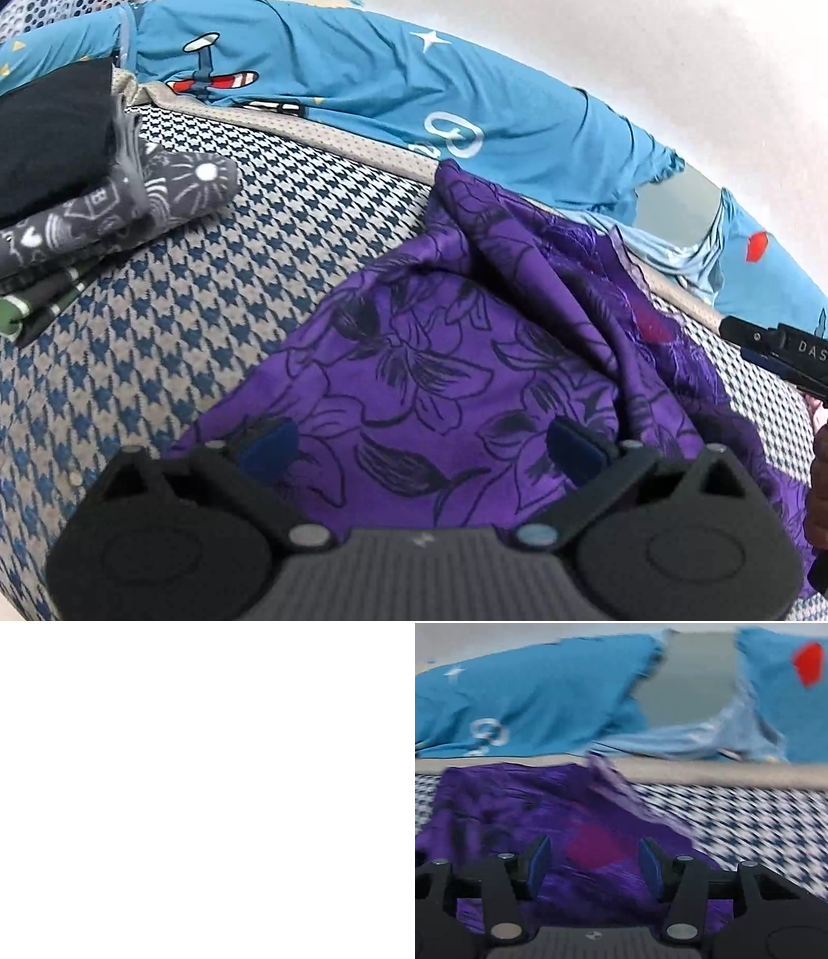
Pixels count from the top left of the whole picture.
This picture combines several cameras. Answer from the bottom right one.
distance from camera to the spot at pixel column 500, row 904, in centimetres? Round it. 7 centimetres.
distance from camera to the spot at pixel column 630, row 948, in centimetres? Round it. 5 centimetres.
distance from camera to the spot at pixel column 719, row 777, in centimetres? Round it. 35 centimetres.
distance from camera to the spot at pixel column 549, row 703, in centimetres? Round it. 40 centimetres.
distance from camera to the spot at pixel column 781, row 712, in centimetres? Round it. 32 centimetres.
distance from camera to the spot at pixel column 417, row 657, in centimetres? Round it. 51 centimetres.
